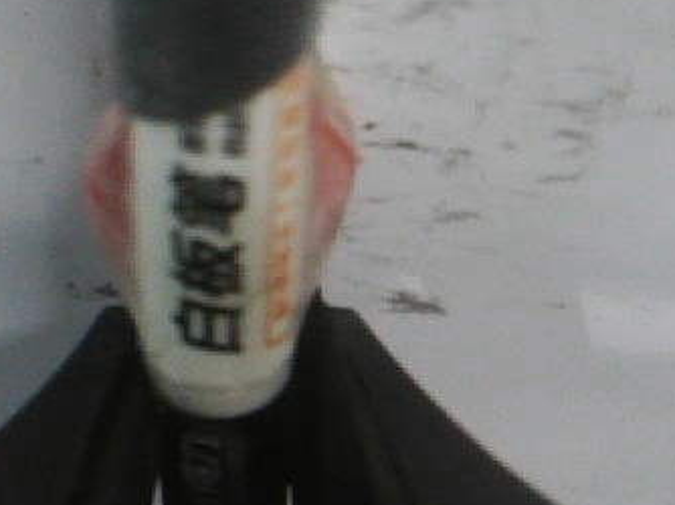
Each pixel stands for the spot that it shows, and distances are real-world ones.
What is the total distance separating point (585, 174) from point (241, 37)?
0.157 ft

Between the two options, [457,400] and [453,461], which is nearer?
[453,461]

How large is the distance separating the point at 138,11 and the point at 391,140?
0.036 metres

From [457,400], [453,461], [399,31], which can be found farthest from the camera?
[457,400]

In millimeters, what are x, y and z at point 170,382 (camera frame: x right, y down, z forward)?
(-17, 14, 105)

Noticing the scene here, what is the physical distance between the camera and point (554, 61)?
0.111m

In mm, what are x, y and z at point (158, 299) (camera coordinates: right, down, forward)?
(-19, 5, 103)

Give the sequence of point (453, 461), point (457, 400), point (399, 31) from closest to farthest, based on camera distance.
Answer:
point (453, 461), point (399, 31), point (457, 400)

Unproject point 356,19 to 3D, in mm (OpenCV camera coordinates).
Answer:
(2, -25, 107)

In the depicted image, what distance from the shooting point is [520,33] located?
109 mm

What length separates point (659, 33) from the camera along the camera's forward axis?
0.361ft

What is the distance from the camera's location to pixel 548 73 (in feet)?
0.368

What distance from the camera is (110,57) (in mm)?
107

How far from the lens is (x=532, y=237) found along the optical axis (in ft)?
0.410

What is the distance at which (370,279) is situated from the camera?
0.418 ft

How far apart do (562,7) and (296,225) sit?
0.037m

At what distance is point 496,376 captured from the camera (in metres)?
0.138

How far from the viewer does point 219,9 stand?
0.092 m

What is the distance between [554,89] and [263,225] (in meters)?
0.037

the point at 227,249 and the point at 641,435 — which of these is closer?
the point at 227,249

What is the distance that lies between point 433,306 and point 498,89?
31 mm

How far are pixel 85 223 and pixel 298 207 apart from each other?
0.031 meters

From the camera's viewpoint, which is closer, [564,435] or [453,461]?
[453,461]
